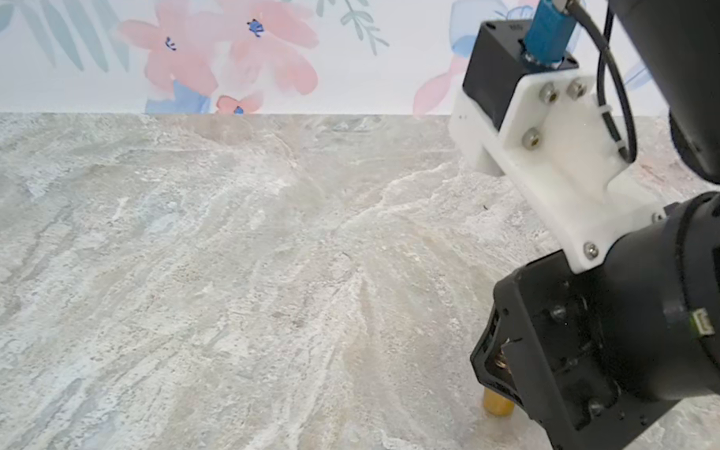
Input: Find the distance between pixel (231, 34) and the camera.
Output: 0.507 m
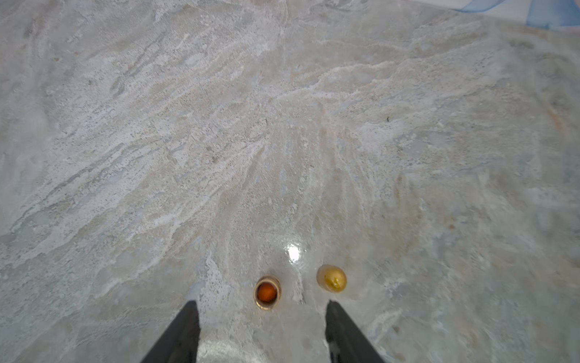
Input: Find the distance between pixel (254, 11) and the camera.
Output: 0.294 m
